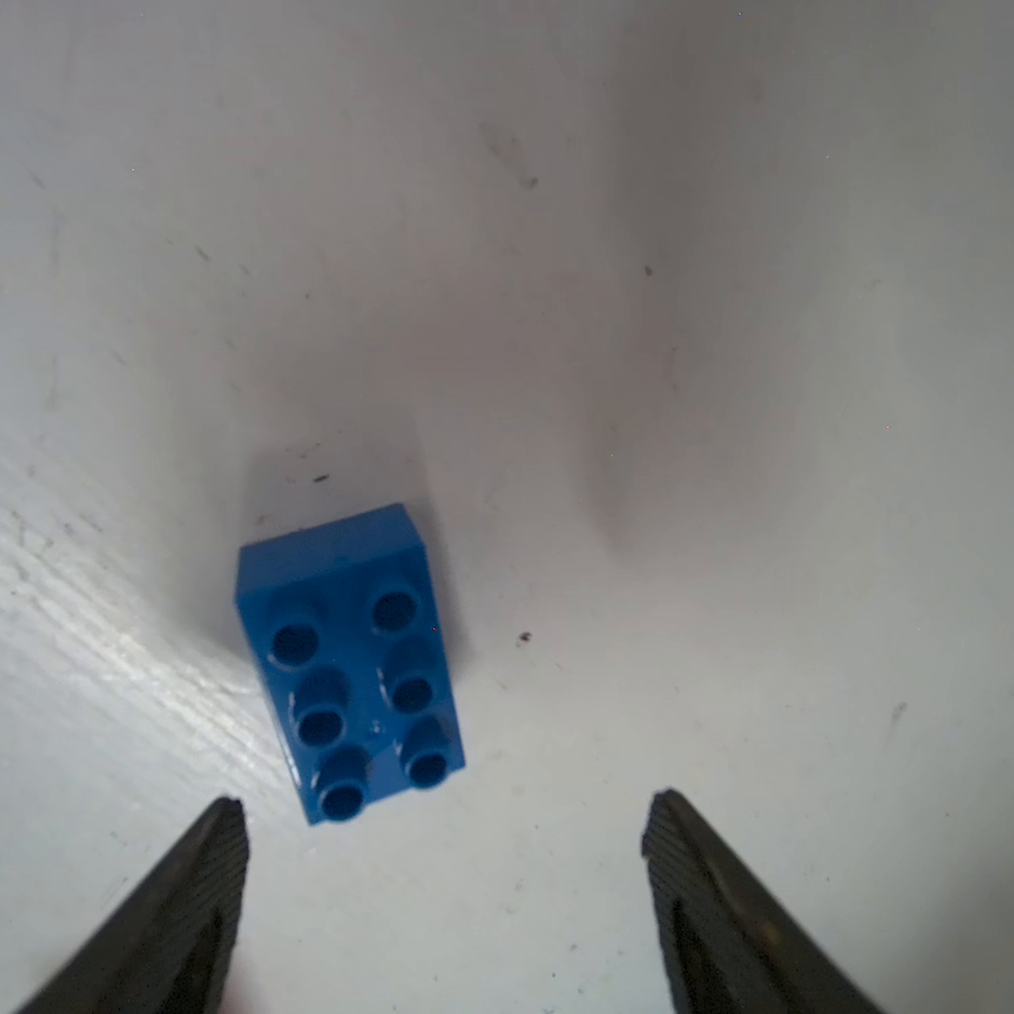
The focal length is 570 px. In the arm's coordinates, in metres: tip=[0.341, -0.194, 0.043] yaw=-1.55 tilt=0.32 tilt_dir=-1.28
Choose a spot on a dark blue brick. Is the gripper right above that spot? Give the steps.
Dark blue brick: at (347, 668)
Going straight down, the gripper lands at: (421, 764)
Gap right in the picture ≈ -0.012 m
Gap up in the picture ≈ 0.020 m
Picture right, in the arm's axes = (cos(yaw), sin(yaw)) = (cos(-1.55), sin(-1.55)) = (0.021, -1.000)
Picture up, in the arm's axes = (-sin(yaw), cos(yaw)) = (1.000, 0.021)
Move = gap right * picture right + gap up * picture up = -0.012 * (0.021, -1.000) + 0.020 * (1.000, 0.021) = (0.020, 0.012) m
Goal = tip + move = (0.341, -0.194) + (0.020, 0.012) = (0.361, -0.182) m
Distance to move = sqrt(0.020^2 + 0.012^2) = 0.023 m
Lined up (within 0.02 m)? 0.023 >= 0.02, so no
